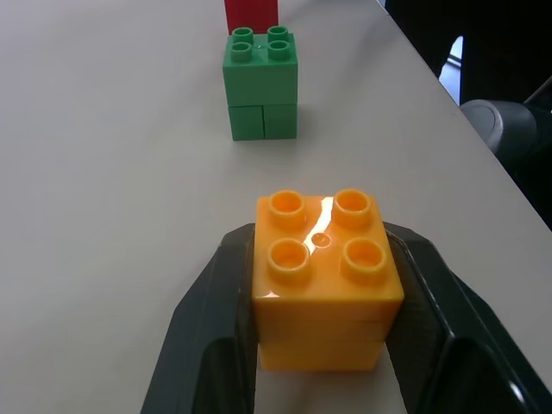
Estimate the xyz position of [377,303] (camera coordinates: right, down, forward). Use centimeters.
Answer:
(2.1, 1.9, 6.9)

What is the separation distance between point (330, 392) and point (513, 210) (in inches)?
3.89

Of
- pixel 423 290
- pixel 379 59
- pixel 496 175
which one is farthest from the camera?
pixel 379 59

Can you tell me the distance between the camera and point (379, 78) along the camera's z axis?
19.1cm

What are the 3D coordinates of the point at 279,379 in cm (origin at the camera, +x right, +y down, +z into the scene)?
(0.1, 4.2, 8.2)

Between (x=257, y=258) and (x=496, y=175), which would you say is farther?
(x=496, y=175)

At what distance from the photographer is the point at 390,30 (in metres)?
0.232

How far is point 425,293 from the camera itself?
0.063m

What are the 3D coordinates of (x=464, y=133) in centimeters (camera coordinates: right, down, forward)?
(8.9, -3.5, 15.9)

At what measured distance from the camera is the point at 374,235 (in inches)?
3.12

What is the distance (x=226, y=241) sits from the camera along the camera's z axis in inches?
3.04

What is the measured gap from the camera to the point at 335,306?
6.9 centimetres

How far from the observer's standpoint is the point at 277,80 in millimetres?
142

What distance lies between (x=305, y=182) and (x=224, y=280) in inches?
3.22

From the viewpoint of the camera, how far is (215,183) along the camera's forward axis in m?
0.142

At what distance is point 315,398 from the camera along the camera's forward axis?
7.8 centimetres

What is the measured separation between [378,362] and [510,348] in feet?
0.103

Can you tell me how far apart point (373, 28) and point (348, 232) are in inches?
8.21

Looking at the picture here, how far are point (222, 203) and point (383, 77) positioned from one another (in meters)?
0.125

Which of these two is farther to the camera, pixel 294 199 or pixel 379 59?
pixel 379 59

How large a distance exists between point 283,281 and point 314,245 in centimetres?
1.3

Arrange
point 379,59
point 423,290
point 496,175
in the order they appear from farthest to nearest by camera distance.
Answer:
1. point 379,59
2. point 496,175
3. point 423,290

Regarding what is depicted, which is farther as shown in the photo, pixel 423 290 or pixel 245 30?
pixel 245 30
